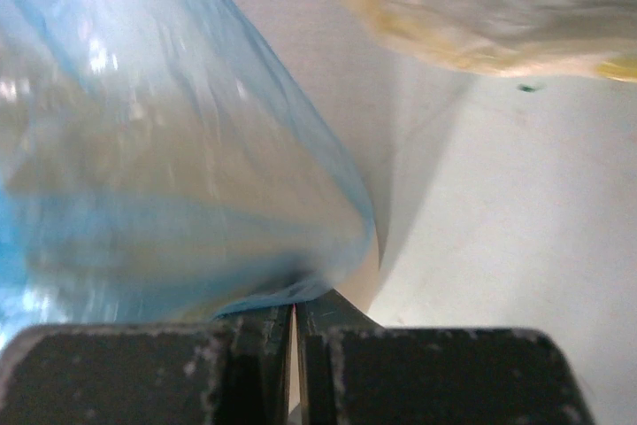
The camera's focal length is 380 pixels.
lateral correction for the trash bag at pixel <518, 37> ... right
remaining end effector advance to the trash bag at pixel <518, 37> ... 14 cm
